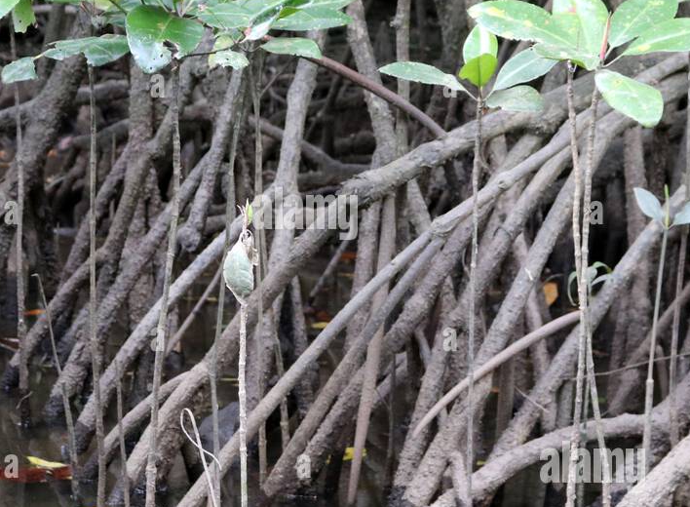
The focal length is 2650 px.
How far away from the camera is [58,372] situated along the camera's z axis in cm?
832

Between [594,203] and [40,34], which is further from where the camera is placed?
[40,34]

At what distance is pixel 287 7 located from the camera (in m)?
4.50

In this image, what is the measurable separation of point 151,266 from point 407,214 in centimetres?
142

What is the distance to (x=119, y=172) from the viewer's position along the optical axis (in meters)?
8.72

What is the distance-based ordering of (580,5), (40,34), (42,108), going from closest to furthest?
(580,5)
(42,108)
(40,34)

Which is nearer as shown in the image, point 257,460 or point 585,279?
point 585,279

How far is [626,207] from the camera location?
9.20 m

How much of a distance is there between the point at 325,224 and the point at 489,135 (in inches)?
20.4

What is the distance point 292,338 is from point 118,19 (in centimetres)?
390

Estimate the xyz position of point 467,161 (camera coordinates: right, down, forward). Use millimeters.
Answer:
(372, -280, 8070)

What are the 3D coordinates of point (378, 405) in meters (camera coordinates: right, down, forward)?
(0.10, 0.44, 7.72)

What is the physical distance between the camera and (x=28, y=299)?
1072cm

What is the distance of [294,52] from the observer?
4.79 m

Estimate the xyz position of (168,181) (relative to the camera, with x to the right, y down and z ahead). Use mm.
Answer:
(-703, -285, 10530)

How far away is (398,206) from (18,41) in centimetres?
675

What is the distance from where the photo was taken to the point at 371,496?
7.00 meters

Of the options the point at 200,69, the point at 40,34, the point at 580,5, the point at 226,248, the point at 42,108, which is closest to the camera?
the point at 580,5

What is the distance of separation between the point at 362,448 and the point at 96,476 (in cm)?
69

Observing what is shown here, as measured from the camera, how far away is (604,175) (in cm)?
915

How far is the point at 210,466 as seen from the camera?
5905 millimetres

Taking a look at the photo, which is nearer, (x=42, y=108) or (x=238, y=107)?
(x=238, y=107)

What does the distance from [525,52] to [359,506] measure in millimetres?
2541
